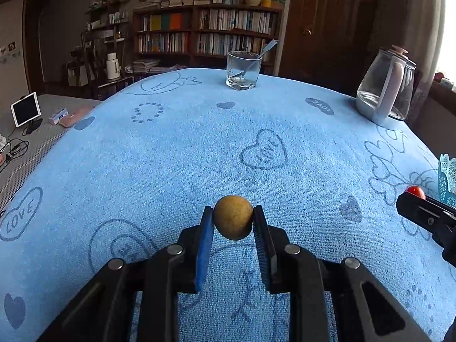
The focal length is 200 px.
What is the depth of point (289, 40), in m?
1.631
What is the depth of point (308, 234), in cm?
16.2
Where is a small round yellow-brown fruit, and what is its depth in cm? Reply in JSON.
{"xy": [233, 216], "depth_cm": 11.0}
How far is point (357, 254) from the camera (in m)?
0.143
